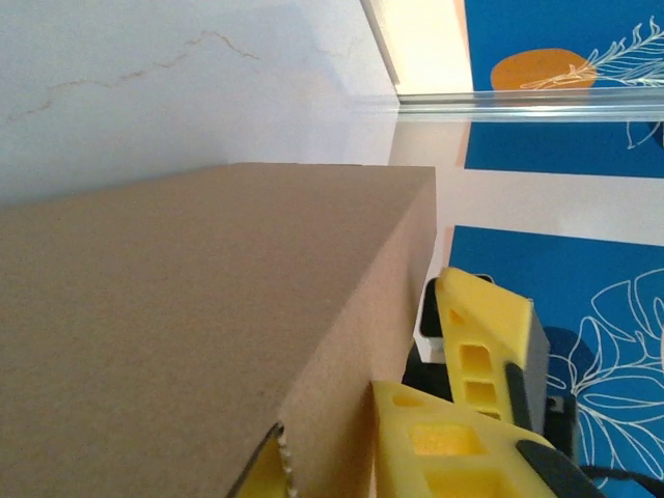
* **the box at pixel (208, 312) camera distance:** 0.082 m
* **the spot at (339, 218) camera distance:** 0.137 m
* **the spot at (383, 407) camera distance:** 0.076 m
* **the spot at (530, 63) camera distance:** 0.652 m
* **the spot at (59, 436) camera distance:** 0.055 m
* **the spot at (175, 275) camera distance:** 0.100 m
